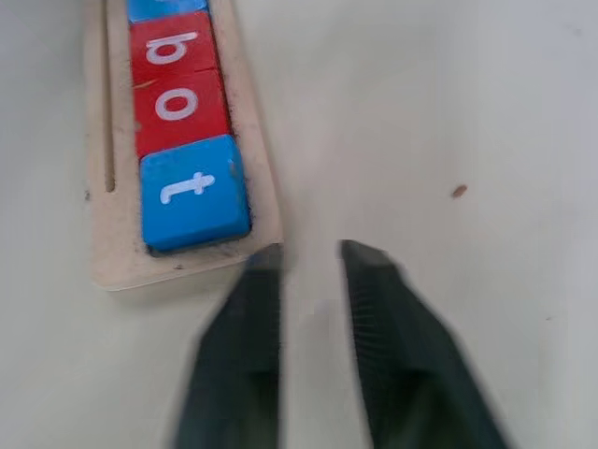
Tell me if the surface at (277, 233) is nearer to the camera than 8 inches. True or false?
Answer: true
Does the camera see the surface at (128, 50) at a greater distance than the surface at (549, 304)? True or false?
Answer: true
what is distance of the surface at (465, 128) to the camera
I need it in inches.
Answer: 5.7
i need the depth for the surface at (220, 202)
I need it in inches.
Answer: 4.3
